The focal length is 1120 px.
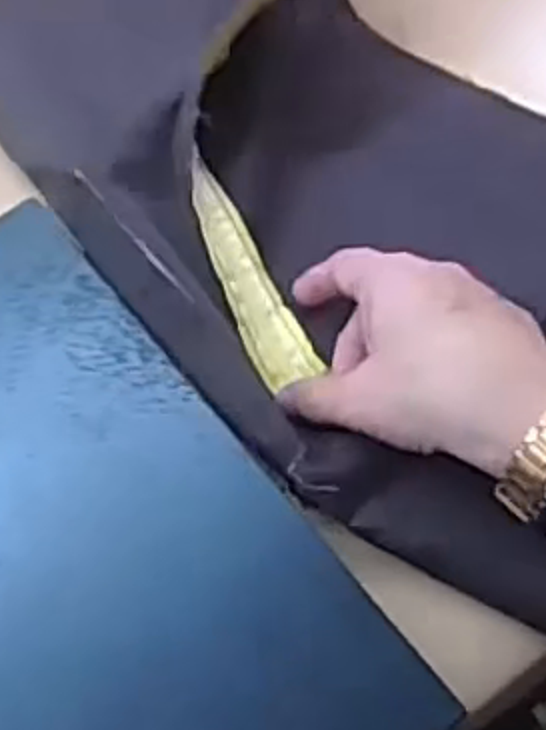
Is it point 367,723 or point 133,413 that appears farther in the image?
point 133,413

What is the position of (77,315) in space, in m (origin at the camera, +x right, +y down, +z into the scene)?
(-0.085, -0.021, 0.495)

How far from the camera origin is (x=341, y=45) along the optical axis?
0.570 meters

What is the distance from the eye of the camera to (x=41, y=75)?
1.806 feet

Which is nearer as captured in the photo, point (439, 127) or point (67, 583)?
point (67, 583)

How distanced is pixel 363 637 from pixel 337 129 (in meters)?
0.248

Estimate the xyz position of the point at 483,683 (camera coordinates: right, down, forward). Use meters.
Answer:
(0.082, 0.124, 0.427)

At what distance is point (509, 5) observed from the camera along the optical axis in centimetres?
58.7

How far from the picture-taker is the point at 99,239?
1.636 feet

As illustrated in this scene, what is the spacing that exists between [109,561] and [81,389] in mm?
78

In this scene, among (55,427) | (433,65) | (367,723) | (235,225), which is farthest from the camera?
(433,65)

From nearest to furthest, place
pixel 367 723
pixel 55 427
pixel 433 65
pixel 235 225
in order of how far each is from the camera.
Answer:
pixel 367 723
pixel 55 427
pixel 235 225
pixel 433 65

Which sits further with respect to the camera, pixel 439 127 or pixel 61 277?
pixel 439 127

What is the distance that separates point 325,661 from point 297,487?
71mm

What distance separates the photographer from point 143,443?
458mm

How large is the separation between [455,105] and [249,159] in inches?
4.36

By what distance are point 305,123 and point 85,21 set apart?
0.379 ft

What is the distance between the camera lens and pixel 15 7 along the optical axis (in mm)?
584

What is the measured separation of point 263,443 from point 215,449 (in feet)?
0.065

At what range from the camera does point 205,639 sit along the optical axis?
0.425 m

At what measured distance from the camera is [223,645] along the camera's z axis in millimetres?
423

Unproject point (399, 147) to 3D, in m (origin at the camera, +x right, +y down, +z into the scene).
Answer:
(0.059, -0.101, 0.551)

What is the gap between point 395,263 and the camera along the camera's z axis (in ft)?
1.465
